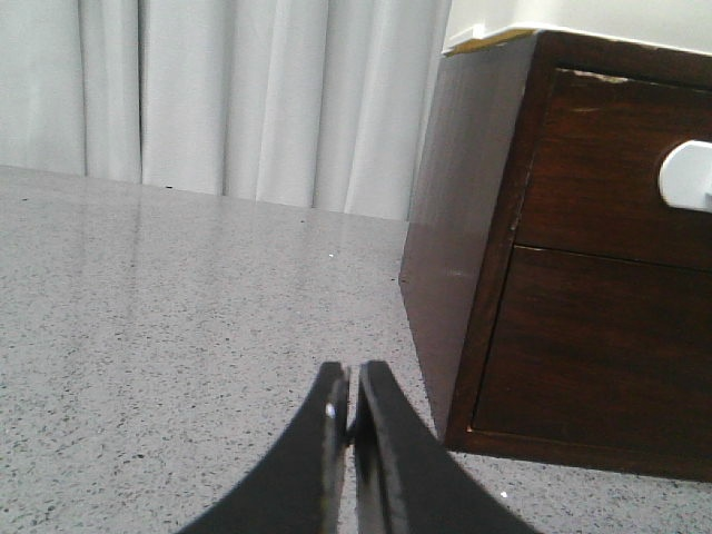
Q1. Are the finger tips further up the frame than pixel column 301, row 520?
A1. Yes.

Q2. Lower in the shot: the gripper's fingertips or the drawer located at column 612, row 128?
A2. The gripper's fingertips.

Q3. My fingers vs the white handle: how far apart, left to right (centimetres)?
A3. Right: 14.5cm.

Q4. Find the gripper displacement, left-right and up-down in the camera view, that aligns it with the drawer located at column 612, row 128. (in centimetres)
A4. Right: 11.3cm, up: 3.5cm.

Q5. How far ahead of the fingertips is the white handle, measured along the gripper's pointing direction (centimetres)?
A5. 13.7cm.

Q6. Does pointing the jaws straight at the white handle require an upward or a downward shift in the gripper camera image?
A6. Up.

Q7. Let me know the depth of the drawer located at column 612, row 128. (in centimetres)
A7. 23.9cm.

